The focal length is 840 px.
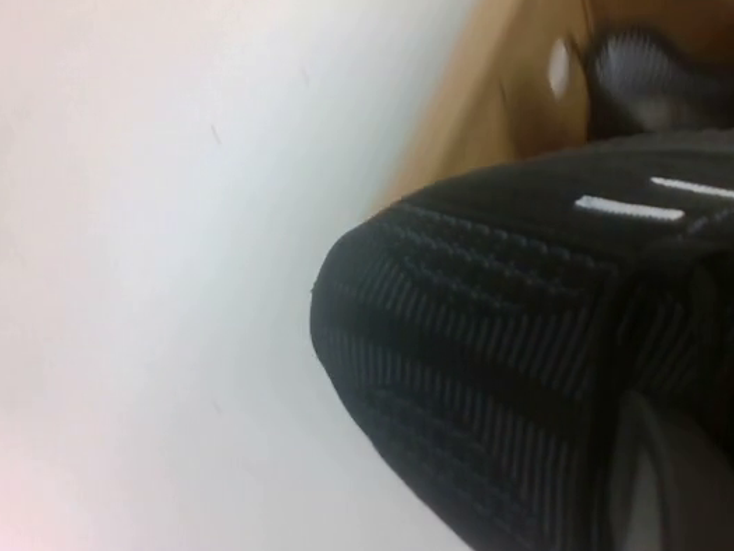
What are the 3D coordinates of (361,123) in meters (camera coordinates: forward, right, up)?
(0.531, -0.004, 0.096)

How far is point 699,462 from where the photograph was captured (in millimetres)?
92

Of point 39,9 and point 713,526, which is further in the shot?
point 39,9

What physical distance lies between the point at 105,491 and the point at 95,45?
358 millimetres

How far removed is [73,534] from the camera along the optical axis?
1.597ft

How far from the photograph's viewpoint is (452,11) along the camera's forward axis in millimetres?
541

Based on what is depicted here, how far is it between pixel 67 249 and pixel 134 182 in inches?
2.57

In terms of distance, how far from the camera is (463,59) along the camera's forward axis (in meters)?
0.371

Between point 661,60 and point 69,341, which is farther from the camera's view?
point 69,341

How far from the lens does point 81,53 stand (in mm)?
669

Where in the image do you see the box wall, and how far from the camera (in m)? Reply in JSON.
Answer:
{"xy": [491, 98], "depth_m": 0.393}

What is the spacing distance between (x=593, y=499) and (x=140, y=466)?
411 mm

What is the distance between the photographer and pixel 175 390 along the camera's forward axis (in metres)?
0.501

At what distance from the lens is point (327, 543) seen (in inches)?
16.74

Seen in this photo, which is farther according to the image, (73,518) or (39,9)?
(39,9)

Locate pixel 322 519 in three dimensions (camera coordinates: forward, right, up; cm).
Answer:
(43.2, -2.3, -12.6)

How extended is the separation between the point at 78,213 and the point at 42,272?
4.8 centimetres

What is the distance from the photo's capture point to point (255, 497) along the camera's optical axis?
451 mm
